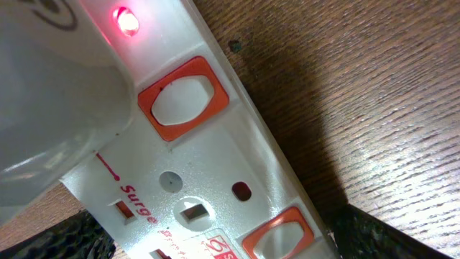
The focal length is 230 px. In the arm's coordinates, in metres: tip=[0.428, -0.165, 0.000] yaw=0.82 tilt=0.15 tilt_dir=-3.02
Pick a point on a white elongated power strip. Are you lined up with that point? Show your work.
White elongated power strip: pixel (189, 188)
Going straight down, the gripper lands at: (227, 214)
Offset right in the image ≈ -0.009 m
Offset up in the image ≈ 0.024 m
Image right, in the arm's axes = (cos(yaw), sin(yaw)) = (cos(0.82), sin(0.82)) = (0.682, 0.731)
Image up, in the arm's axes = (-sin(yaw), cos(yaw)) = (-0.731, 0.682)
Move = offset right × image right + offset up × image up = -0.009 × (0.682, 0.731) + 0.024 × (-0.731, 0.682) = (-0.024, 0.010) m
New position = tip + move = (0.428, -0.165) + (-0.024, 0.010) = (0.404, -0.155) m
Length of the move = √((-0.024)² + 0.010²) = 0.026 m
Lined up (within 0.02 m)? 0.026 ≥ 0.02, so no
